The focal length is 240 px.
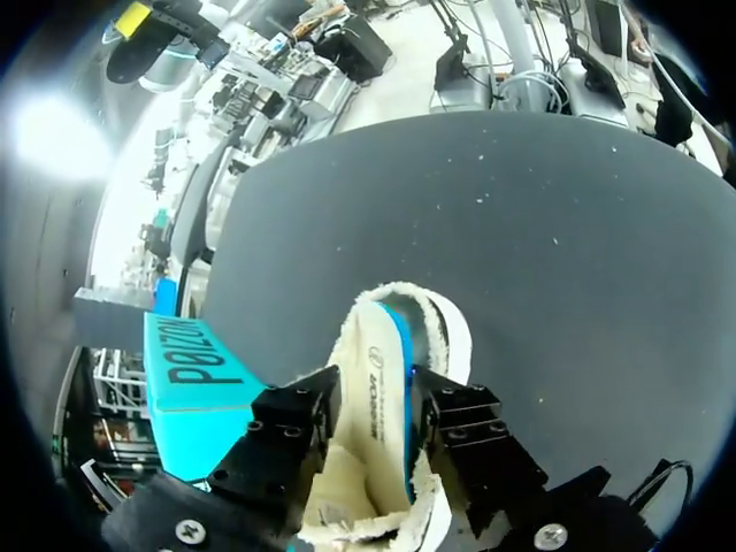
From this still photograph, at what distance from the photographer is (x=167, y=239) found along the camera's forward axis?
301.0cm

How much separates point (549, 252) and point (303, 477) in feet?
0.575

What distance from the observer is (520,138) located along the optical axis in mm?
149

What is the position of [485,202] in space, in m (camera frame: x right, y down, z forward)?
(0.084, -0.060, 0.162)

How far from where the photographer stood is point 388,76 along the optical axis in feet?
4.644

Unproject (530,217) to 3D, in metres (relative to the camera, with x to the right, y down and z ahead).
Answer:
(0.109, -0.045, 0.141)

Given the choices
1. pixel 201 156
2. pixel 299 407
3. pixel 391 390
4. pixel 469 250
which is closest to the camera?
pixel 299 407

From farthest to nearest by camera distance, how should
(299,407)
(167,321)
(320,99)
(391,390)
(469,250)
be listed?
(320,99) → (167,321) → (469,250) → (391,390) → (299,407)

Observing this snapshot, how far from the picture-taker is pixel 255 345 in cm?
30.6

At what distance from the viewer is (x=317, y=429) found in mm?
75

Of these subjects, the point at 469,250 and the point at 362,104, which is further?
the point at 362,104

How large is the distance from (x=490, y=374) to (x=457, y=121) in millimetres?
220

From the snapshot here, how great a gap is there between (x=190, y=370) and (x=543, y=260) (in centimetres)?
38.5

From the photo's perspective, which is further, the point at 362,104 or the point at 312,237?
the point at 362,104

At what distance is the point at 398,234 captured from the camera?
0.664 feet

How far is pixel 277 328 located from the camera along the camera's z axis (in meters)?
0.279

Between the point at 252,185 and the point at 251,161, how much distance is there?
79.9 cm

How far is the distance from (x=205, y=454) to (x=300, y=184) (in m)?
0.365

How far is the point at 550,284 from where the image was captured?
12.7 centimetres

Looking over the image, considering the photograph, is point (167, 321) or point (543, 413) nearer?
point (543, 413)

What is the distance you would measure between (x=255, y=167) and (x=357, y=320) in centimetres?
49.4

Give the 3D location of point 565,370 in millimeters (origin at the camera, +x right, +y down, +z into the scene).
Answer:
(120, 56, 111)

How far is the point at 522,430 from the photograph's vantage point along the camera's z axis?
0.116 metres
